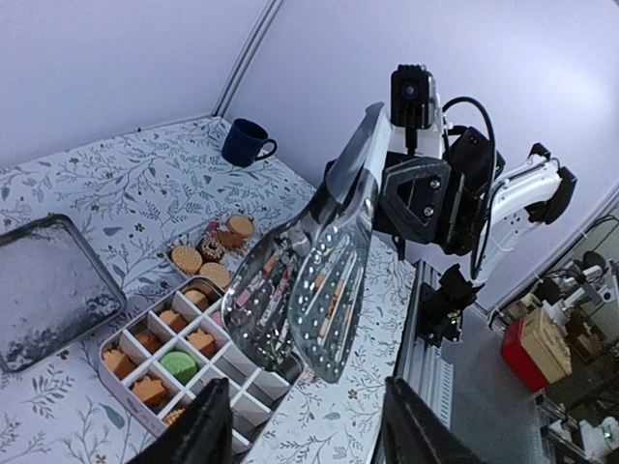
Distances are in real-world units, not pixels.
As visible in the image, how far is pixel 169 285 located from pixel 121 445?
0.228 metres

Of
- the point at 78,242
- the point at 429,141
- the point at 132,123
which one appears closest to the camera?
the point at 429,141

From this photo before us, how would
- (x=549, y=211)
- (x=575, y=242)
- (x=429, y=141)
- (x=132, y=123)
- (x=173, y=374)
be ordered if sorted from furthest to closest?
(x=575, y=242)
(x=132, y=123)
(x=549, y=211)
(x=173, y=374)
(x=429, y=141)

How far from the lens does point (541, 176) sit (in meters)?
0.396

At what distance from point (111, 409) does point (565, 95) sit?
1021mm

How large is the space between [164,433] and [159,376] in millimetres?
278

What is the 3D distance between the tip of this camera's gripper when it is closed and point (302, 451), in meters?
0.337

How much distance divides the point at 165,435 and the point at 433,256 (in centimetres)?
93.9

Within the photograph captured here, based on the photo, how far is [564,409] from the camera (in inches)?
26.44

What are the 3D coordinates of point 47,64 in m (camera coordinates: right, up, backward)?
(-0.392, 0.248, -0.350)

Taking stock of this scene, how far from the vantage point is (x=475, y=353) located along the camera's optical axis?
0.700m

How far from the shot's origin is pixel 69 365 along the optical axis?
27.2 cm

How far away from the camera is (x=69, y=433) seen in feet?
0.731

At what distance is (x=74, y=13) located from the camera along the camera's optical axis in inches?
13.08

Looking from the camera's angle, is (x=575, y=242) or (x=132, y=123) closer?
(x=132, y=123)

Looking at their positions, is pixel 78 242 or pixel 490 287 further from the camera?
pixel 490 287

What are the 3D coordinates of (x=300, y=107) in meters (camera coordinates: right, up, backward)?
(-0.017, 0.323, -0.851)

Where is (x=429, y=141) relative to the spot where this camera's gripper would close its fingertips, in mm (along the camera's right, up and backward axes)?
(106, 126, -172)

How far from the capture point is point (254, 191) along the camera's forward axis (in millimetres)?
708

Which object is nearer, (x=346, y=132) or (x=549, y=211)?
(x=549, y=211)

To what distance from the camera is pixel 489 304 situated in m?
0.864

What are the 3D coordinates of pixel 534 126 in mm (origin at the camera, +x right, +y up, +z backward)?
(552, 246, -643)

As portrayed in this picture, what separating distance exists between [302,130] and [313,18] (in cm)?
30.9

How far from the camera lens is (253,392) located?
1.207ft

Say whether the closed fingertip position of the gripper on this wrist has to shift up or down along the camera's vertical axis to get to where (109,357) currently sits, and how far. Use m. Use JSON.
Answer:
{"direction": "down", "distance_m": 0.086}

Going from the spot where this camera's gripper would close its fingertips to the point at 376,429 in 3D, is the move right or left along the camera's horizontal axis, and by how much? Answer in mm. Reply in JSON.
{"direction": "right", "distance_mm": 104}

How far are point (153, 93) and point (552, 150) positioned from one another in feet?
3.113
